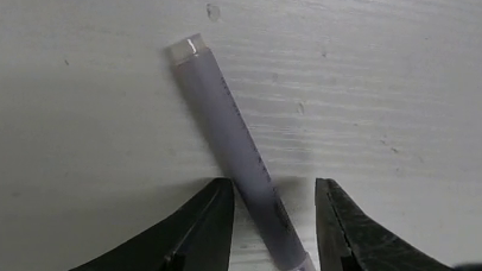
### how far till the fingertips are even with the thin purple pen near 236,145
0.9 centimetres

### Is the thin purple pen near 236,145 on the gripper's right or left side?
Left

